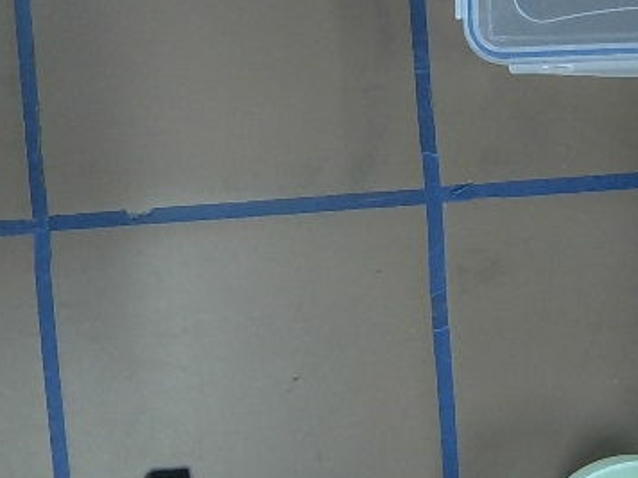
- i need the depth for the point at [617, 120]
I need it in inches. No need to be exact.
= 19
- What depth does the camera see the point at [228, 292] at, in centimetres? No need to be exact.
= 52
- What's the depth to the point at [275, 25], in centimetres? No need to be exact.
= 50
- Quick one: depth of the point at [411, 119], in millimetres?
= 503
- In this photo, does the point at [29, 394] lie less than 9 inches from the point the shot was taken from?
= no
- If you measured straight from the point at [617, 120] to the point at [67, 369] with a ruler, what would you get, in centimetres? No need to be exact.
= 37
